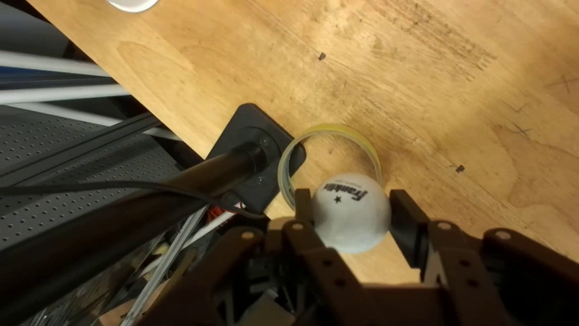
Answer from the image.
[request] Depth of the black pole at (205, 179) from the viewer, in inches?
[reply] 8.7 in.
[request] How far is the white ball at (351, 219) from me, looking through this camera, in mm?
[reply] 150 mm.
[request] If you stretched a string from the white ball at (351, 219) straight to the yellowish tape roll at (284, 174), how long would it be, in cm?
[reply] 13.7 cm.
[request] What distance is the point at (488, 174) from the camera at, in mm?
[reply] 249 mm.
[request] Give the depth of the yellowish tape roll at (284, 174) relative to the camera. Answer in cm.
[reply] 28.1 cm.
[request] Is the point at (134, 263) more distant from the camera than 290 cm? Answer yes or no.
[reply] No.
